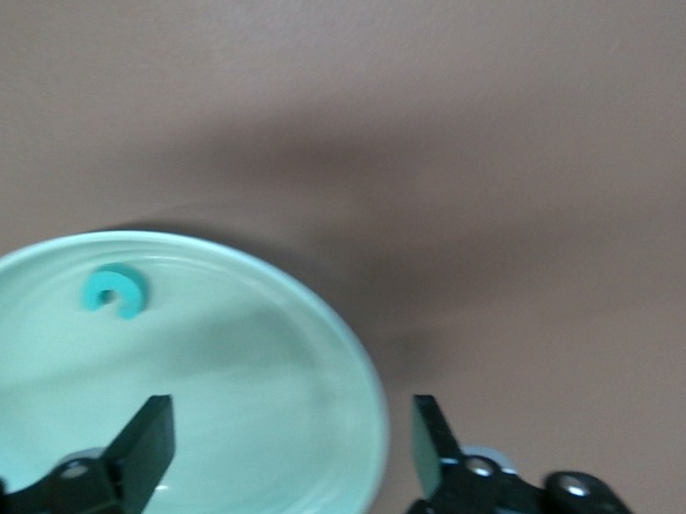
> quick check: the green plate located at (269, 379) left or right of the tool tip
left
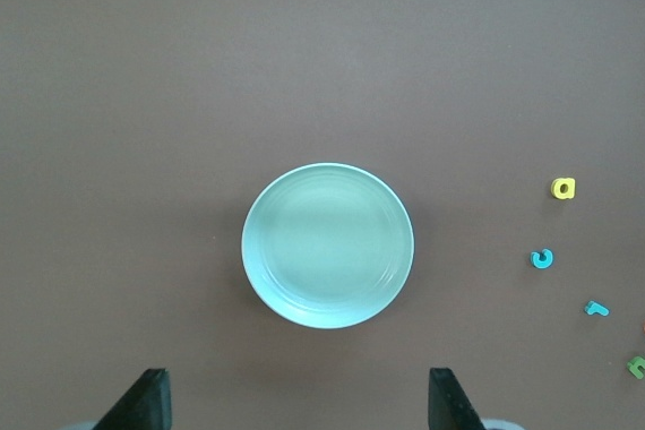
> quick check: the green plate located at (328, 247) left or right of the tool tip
right
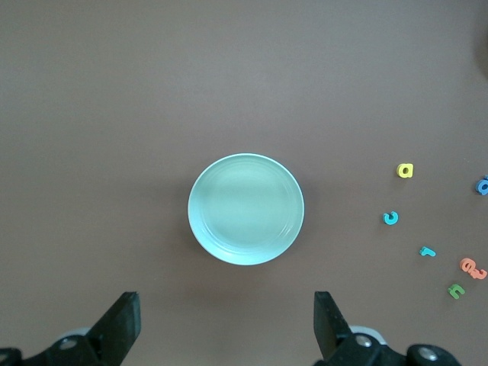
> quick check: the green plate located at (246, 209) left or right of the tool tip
right
